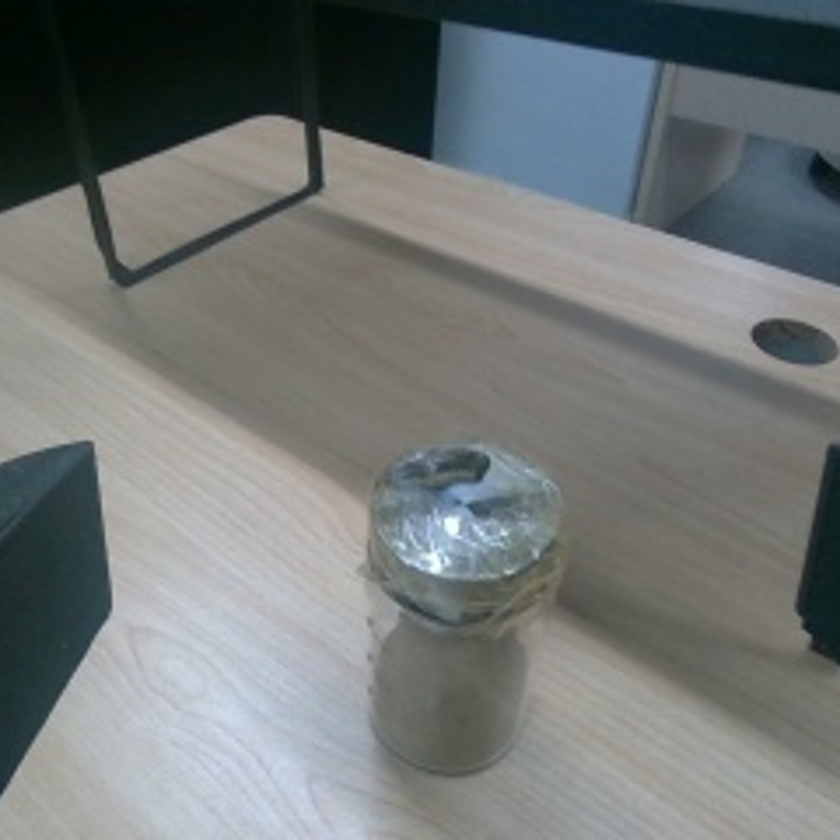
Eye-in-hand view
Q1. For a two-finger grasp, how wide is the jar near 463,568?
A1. ~6.3 cm

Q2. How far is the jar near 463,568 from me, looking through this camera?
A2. ~26.0 cm

